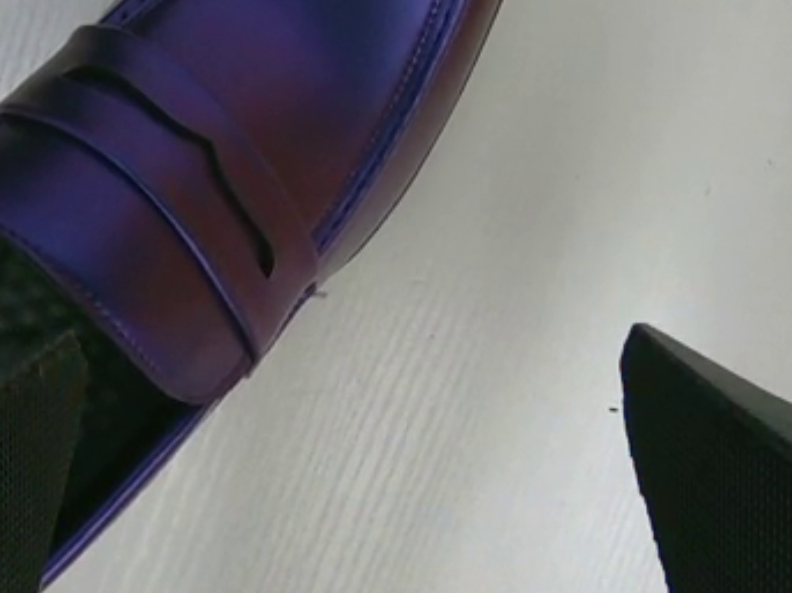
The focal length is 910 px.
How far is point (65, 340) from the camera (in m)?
0.143
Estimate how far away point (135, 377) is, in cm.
20.7
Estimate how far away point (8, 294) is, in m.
0.241
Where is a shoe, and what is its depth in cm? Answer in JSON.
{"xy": [215, 144], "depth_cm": 19.9}
